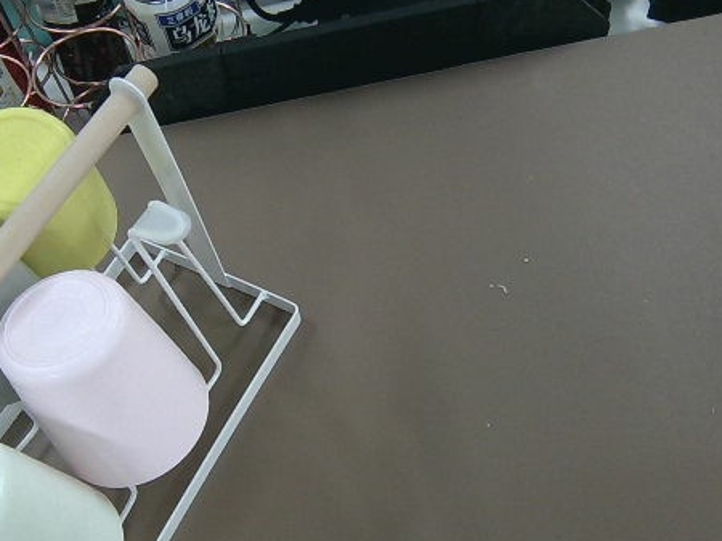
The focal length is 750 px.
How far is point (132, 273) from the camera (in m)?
0.47
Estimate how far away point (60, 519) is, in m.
0.29
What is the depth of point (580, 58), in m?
0.55
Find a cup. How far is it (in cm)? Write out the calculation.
Location: (113, 390)
Edge pixels: (32, 286), (171, 467)
Apparent size = √((171 - 32)² + (467 - 286)²) = 228 px
True size ≈ 10.0 cm
Depth = focal length × true size / apparent size = 750 × 10.0 / 228 = 32.9 cm
